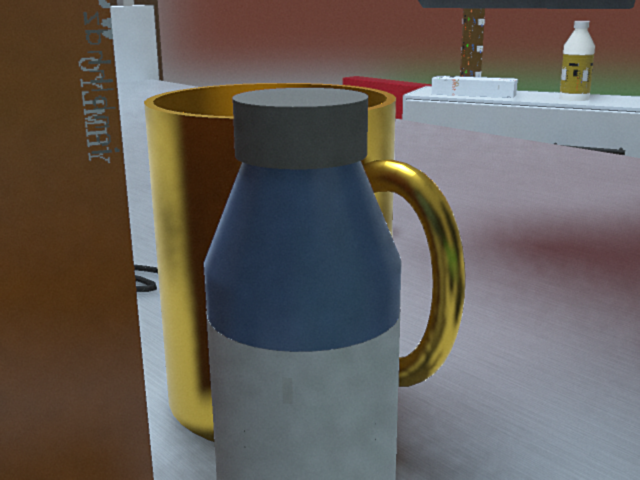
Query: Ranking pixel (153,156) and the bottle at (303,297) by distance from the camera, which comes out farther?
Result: pixel (153,156)
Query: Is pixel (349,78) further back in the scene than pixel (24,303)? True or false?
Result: true
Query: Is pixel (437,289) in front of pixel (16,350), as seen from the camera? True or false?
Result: false
